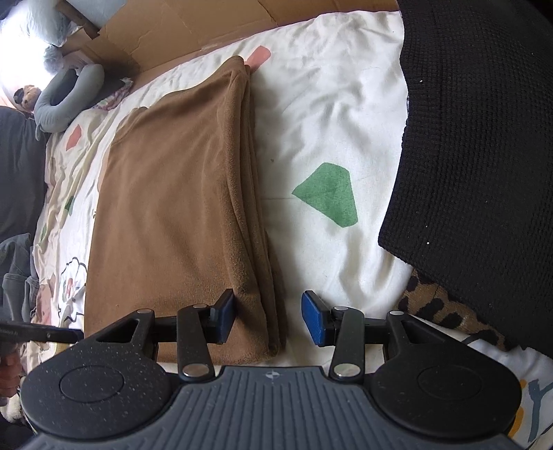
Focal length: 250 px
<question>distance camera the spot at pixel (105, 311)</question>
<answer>Approximately 23.7 cm</answer>
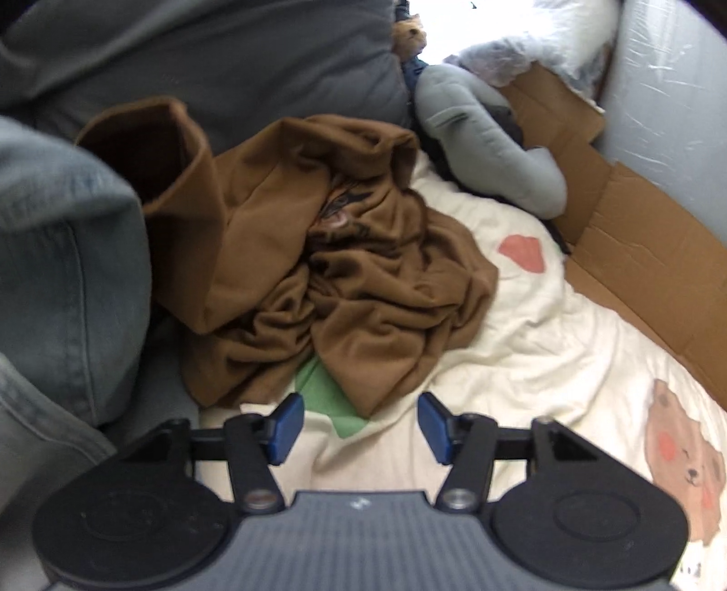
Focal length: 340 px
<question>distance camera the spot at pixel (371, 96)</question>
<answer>Approximately 34.6 cm</answer>
